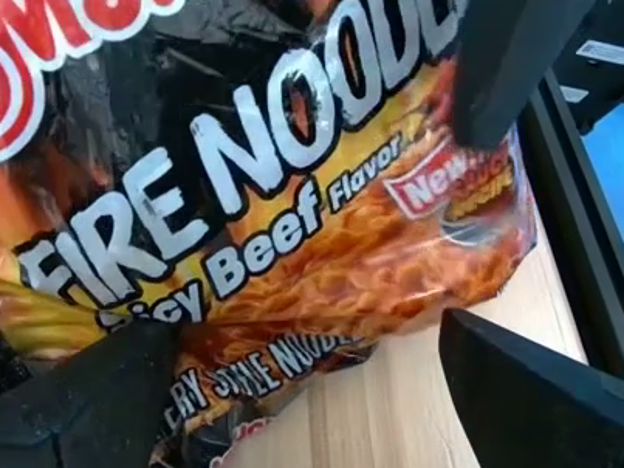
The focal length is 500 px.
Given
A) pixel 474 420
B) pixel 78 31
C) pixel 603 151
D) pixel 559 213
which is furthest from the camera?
pixel 603 151

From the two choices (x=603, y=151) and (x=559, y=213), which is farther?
(x=603, y=151)

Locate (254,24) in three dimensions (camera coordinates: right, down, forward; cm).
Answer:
(-0.9, -3.3, 7.7)

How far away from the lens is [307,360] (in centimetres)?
10.9

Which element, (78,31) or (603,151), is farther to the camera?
(603,151)

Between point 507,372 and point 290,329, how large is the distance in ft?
0.132

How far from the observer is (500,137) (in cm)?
7.9

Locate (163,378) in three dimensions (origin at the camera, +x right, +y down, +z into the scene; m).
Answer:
(-0.029, 0.028, 0.093)

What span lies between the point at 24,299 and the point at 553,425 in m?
0.085

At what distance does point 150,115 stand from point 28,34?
0.020 metres

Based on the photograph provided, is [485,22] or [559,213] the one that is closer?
[485,22]

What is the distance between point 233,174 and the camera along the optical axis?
85 mm

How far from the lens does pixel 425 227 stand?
102mm

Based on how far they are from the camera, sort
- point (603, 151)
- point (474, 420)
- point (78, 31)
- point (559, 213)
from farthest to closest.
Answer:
point (603, 151)
point (559, 213)
point (474, 420)
point (78, 31)

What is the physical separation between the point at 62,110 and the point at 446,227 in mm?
74

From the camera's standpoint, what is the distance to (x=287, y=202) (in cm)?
9.1

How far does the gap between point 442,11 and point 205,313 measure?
0.225 ft

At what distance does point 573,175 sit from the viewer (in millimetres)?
209

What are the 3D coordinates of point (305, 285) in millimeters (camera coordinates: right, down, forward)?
(-2, 10, 99)

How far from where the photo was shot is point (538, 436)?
0.253ft

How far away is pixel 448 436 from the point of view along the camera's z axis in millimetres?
135

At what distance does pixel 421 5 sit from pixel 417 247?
0.044m

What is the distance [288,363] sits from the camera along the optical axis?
107 mm
